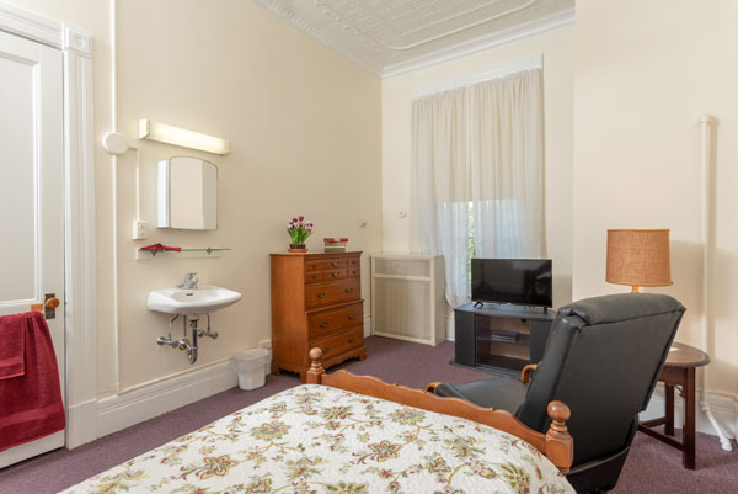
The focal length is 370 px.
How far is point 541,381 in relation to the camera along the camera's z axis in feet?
4.51

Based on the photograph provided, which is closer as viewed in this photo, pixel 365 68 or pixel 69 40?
pixel 69 40

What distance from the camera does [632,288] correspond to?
229 centimetres

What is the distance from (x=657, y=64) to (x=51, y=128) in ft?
13.0

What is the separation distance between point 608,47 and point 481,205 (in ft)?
6.25

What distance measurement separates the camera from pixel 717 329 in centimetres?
243

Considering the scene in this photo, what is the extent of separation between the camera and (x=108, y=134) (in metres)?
2.43

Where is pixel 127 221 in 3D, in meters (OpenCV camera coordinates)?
(-1.66, -0.18, 2.56)

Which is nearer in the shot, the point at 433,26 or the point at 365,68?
the point at 433,26

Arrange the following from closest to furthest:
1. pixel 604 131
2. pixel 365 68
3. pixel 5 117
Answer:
pixel 5 117 < pixel 604 131 < pixel 365 68

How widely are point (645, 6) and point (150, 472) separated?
12.4 feet

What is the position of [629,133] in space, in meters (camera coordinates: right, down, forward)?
(1.87, -0.81, 2.69)

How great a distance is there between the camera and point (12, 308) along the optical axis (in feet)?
6.82

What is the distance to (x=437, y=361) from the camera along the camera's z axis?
12.7 ft

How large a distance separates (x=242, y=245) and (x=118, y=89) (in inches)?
56.8

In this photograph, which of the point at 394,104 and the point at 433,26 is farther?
the point at 394,104

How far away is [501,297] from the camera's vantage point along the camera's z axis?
3836mm

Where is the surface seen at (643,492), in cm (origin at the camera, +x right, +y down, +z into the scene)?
(139, 124, 188)

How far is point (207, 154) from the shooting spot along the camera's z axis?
3.06 m

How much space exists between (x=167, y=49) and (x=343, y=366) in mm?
3103

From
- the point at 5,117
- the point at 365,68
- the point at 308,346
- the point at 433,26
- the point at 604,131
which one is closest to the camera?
the point at 5,117

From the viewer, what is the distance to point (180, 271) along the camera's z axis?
285 centimetres

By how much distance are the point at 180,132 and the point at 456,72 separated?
3.31m
